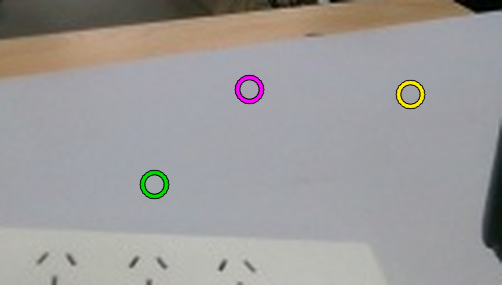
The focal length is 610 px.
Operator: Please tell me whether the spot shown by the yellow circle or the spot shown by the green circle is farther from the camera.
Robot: The spot shown by the yellow circle, it's more distant.
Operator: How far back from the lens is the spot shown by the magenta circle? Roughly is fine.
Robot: I'd estimate 498 mm.
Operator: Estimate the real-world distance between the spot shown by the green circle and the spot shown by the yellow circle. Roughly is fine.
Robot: My estimate is 258 mm.
